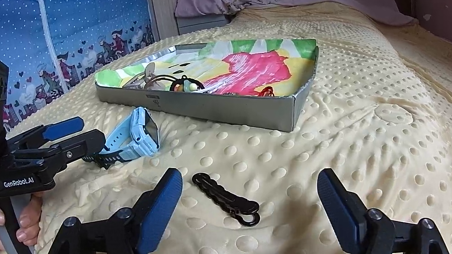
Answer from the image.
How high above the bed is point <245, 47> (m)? Approx. 0.016 metres
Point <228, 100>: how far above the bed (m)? Approx. 0.027 metres
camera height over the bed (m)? Approx. 0.113 metres
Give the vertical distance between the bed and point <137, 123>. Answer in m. Approx. 0.023 metres
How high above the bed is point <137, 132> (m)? Approx. 0.017 metres
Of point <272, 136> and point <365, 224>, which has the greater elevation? Point <365, 224>
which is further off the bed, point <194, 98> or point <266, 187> Point <194, 98>
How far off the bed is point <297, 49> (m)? Approx. 0.015 metres
